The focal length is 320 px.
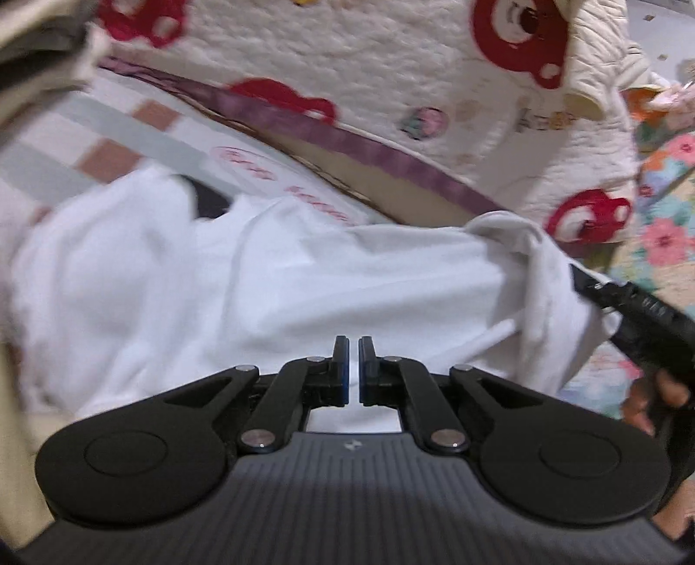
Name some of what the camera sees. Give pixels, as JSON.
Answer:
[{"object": "white garment", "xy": [269, 278]}]

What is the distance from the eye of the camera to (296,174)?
20.19 inches

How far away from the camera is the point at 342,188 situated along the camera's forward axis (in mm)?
587

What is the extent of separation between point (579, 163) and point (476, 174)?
0.814ft

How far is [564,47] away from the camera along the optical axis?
375 mm

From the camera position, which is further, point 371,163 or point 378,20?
point 371,163

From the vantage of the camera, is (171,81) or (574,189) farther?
(574,189)

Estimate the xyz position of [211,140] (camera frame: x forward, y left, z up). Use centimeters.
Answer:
(42.3, 20.6, 19.0)

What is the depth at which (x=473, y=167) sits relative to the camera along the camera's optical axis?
558 millimetres

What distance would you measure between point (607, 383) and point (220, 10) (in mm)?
1069

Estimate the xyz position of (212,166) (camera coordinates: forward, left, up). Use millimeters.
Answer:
(396, 187, 139)

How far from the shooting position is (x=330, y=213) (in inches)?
20.24

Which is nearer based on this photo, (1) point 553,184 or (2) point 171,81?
(2) point 171,81

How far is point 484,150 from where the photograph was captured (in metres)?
0.531

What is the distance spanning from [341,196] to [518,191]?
1.179 ft

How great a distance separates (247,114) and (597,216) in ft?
2.443

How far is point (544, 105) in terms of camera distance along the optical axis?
18.19 inches

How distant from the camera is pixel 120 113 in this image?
325 mm
